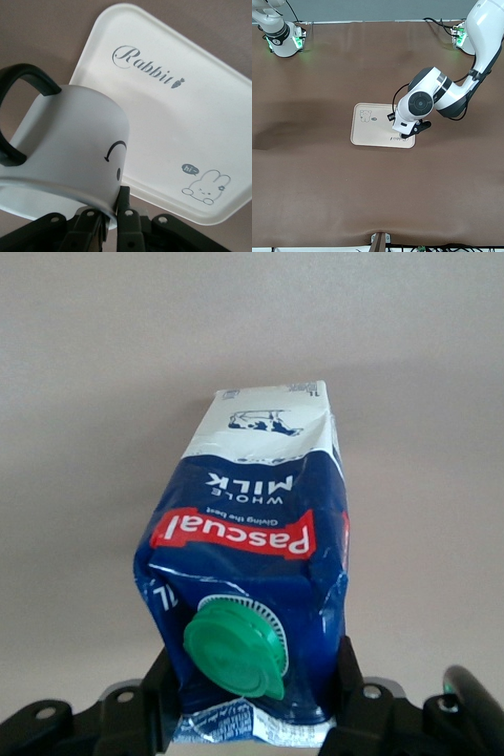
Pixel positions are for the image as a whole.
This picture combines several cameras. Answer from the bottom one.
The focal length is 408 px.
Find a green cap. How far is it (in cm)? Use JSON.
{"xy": [236, 649], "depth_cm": 11.7}
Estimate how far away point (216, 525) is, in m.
0.143
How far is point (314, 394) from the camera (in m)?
0.260
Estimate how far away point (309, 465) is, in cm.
17.6
